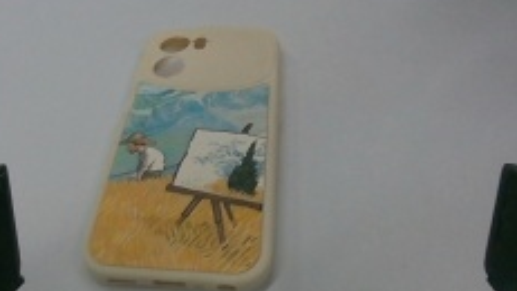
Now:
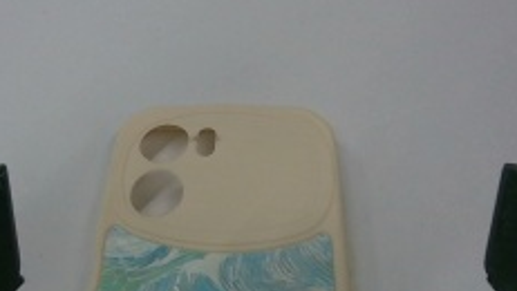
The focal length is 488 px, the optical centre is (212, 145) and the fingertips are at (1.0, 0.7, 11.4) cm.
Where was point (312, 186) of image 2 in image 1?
[261, 63]
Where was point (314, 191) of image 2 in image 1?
[262, 65]
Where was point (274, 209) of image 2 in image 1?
[237, 73]
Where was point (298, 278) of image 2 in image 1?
[247, 101]
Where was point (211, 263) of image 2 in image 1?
[198, 95]
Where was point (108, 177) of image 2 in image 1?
[140, 61]
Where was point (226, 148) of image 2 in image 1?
[212, 46]
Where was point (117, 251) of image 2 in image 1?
[144, 91]
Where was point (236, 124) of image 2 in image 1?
[219, 35]
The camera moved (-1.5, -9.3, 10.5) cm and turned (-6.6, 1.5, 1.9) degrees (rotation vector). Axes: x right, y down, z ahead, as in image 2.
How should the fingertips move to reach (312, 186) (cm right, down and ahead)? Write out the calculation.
In image 1: (261, 63)
Lens distortion: small
With the camera's turn undone = (261, 63) rotated by (6.6, -1.5, -1.9) degrees = (245, 3)
Disparity in y = 3 - 186 = -183 px
Pixels from centre = 3 - 145 = -142 px
Depth = (focal length * move down - pixels from centre * move ahead) / disparity = (488 * (-9.3) - (-142) * 10.5) / (-183) = (-4538.4 - (-1491)) / (-183) = -3047.4 / (-183) = 16.7 cm
Right of the camera = (x - centre x) * depth / focal length = (312 - 212) * 16.7 / 488 = 3.4 cm
Down from the camera = (y - centre y) * depth / focal length = (186 - 145) * 16.7 / 488 = 1.4 cm
Offset = (right, down, depth) - fingertips = (3.4, 1.4, 16.7) - (1.0, 0.7, 11.4) = (2.4, 0.7, 5.3) cm
Would closing now pinch that exact spot? no
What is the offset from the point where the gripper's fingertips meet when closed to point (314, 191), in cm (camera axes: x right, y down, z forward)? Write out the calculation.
In image 1: (262, 65)
Lens distortion: small
With the camera's turn undone = (262, 65) rotated by (6.6, -1.5, -1.9) degrees = (247, 5)
Disparity in y = 5 - 191 = -186 px
Pixels from centre = 5 - 145 = -140 px
Depth = (focal length * move down - pixels from centre * move ahead) / disparity = (488 * (-9.3) - (-140) * 10.5) / (-186) = (-4538.4 - (-1470)) / (-186) = -3068.4 / (-186) = 16.5 cm
Right of the camera = (x - centre x) * depth / focal length = (314 - 212) * 16.5 / 488 = 3.4 cm
Down from the camera = (y - centre y) * depth / focal length = (191 - 145) * 16.5 / 488 = 1.6 cm
Offset = (right, down, depth) - fingertips = (3.4, 1.6, 16.5) - (1.0, 0.7, 11.4) = (2.4, 0.9, 5.1) cm
Would closing now pinch that exact spot? no
